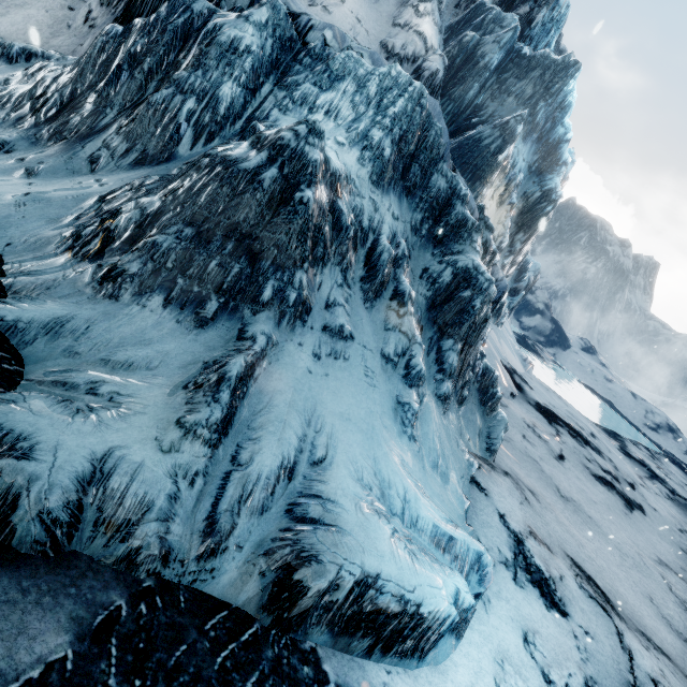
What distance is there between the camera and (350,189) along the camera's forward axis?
226 inches

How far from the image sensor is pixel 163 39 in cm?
552

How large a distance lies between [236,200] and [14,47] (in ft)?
19.9

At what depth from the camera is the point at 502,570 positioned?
5062 millimetres

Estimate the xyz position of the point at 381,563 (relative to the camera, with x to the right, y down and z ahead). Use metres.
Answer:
(0.35, 2.02, 3.16)

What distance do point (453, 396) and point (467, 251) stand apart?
10.2 feet

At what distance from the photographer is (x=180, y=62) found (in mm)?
5594

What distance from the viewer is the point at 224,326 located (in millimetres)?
4059

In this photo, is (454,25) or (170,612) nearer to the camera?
(170,612)

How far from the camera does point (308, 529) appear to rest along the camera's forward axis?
315 centimetres

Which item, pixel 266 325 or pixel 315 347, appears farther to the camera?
pixel 315 347

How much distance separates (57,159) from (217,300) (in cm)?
381

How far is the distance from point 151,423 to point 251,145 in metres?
3.45

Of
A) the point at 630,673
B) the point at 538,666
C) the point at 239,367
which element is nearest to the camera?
the point at 239,367

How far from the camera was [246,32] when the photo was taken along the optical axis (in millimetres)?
5699

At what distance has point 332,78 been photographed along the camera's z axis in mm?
6320

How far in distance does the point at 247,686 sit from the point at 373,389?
3380 millimetres

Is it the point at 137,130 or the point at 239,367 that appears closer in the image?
the point at 239,367

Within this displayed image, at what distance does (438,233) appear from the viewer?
24.1 ft

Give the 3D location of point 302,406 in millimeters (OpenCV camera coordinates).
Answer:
(-496, 754, 4125)

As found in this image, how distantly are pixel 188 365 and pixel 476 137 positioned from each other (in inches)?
755

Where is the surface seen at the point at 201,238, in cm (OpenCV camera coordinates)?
(-167, -123, 404)

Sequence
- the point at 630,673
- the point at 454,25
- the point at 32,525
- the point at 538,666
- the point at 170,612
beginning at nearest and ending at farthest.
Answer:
1. the point at 32,525
2. the point at 170,612
3. the point at 538,666
4. the point at 630,673
5. the point at 454,25
